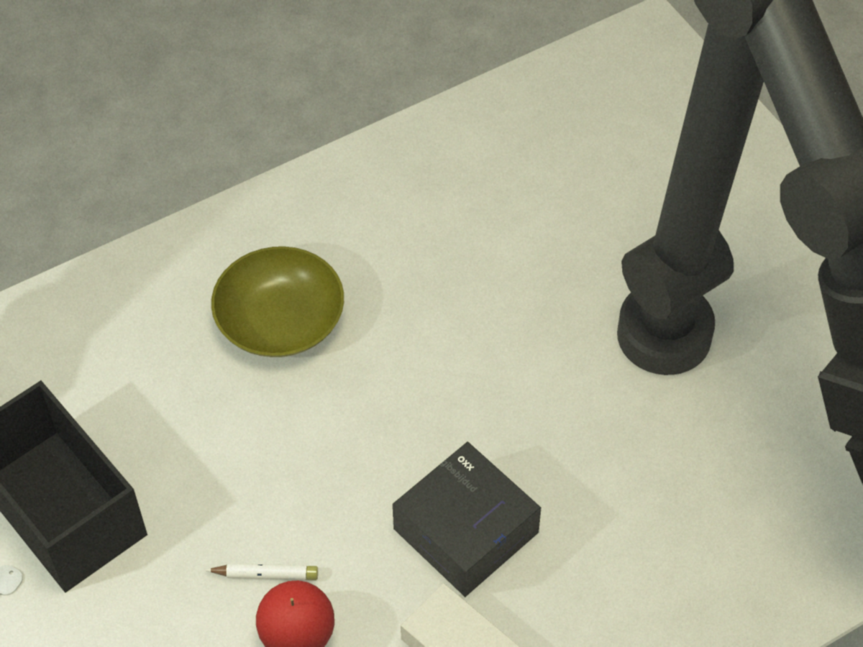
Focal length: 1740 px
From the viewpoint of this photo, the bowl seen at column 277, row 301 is 1.7m away.
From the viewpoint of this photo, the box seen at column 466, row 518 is 1.5m away.
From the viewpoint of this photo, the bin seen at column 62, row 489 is 1.6m away.
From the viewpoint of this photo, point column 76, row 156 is 2.8m away.
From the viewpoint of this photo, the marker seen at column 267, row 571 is 1.5m away.
